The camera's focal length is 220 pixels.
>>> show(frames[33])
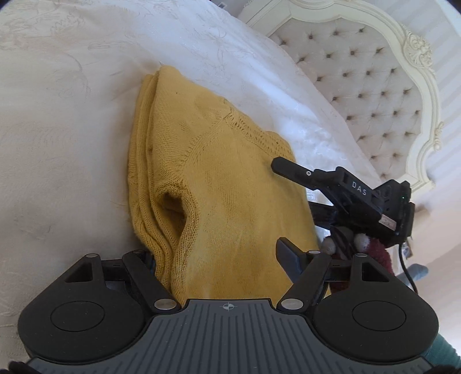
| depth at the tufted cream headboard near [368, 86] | 96.9 centimeters |
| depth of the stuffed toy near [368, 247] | 19.8 centimeters |
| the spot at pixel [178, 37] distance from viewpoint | 26.7 centimeters |
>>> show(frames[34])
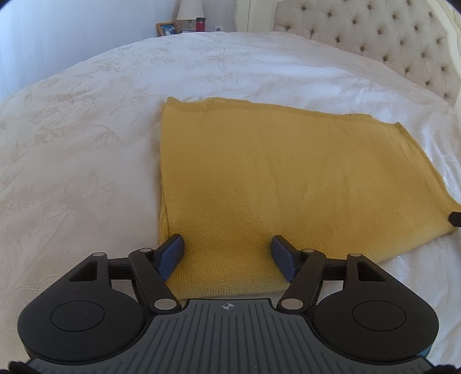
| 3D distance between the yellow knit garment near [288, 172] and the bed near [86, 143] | 21.5 centimeters |
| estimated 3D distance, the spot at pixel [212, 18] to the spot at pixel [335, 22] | 88.7 centimeters |
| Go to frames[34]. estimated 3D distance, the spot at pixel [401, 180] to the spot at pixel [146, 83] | 39.4 centimeters |
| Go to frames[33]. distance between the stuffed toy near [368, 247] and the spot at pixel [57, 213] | 27.8 centimeters |
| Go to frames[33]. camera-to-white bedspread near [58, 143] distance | 9.9 centimeters |
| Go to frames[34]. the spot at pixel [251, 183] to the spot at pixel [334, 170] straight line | 9.0 centimeters |
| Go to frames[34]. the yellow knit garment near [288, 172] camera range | 18.3 centimeters |
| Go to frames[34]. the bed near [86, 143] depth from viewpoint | 20.0 centimeters |
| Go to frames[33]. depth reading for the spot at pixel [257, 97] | 34.3 centimeters |
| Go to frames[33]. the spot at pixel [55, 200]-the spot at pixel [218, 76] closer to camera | the spot at pixel [55, 200] |
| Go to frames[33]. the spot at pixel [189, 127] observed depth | 14.8 centimeters |
